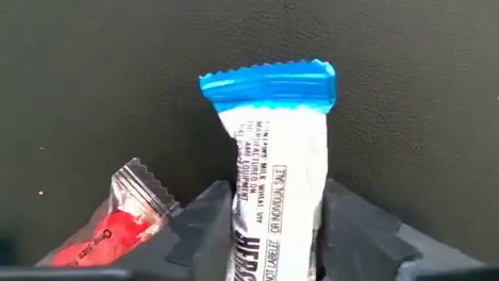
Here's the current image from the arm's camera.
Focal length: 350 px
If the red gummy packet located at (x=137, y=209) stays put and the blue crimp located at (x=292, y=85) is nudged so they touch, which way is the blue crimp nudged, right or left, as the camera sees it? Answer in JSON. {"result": "left"}
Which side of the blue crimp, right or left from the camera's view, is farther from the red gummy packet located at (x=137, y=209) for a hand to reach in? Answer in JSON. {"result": "right"}
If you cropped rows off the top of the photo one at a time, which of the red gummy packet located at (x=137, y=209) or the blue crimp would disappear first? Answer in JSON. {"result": "the blue crimp"}
